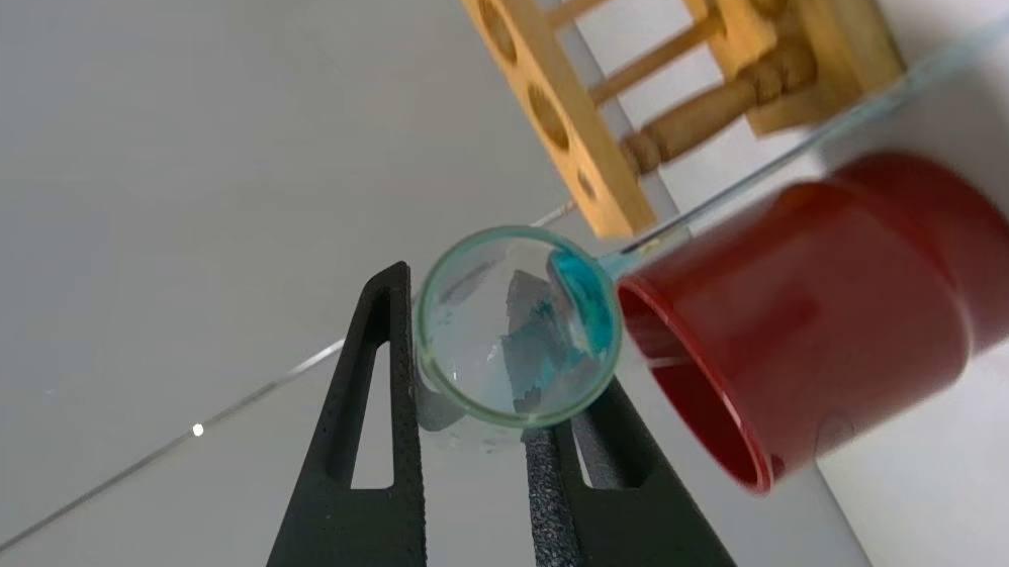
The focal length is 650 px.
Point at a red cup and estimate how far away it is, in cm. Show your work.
Position in the image: (821, 309)
Endpoints: (772, 199), (897, 412)
Size in pixels = √((897 - 772)² + (412 - 199)²) = 247 px
Physical size ≈ 7.1 cm
Distance from the camera = focal length × physical size / size in pixels = 650 × 7.1 / 247 = 18.7 cm
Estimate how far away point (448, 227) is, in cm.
41.0
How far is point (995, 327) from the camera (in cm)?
18.1
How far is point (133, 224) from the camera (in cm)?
40.7
